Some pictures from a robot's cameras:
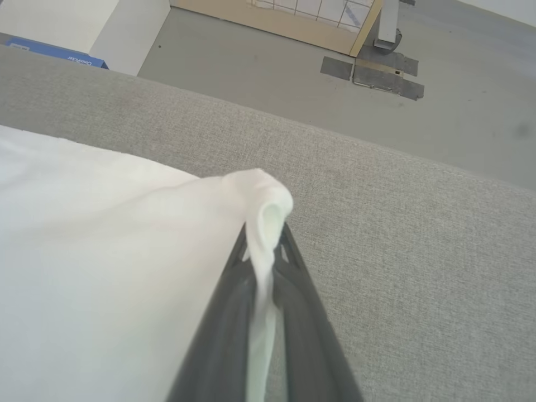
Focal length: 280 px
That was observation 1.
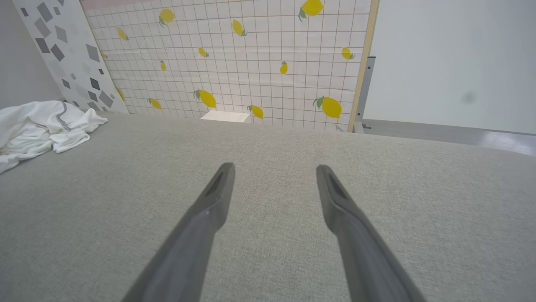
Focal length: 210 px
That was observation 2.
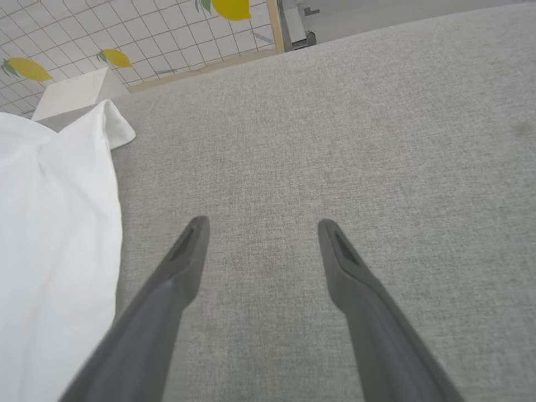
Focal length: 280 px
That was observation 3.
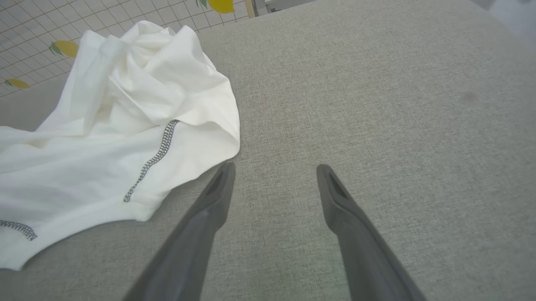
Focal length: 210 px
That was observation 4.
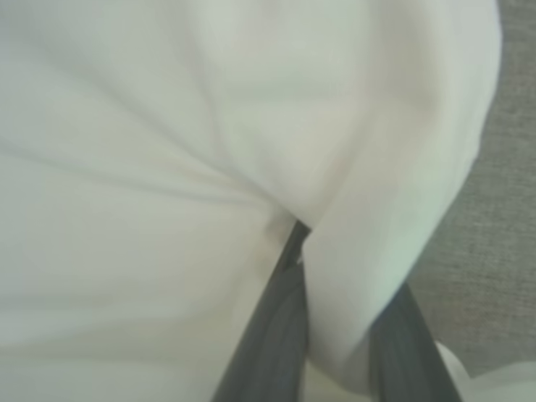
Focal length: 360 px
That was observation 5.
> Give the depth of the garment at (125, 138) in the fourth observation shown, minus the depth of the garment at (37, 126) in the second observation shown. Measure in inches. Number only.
-7.8
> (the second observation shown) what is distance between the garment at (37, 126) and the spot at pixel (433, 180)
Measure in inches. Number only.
26.2
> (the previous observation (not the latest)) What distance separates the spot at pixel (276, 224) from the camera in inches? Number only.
5.7
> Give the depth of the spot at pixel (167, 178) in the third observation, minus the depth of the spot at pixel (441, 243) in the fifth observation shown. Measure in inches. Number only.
3.7
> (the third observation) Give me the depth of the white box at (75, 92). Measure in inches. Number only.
27.1
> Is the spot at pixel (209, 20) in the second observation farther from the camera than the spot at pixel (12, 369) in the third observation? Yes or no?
Yes.
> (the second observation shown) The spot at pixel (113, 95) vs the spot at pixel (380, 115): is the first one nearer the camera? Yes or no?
No.
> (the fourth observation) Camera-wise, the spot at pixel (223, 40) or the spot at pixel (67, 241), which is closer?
spot at pixel (67, 241)
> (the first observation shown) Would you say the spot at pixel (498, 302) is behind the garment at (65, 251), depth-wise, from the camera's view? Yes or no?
Yes.
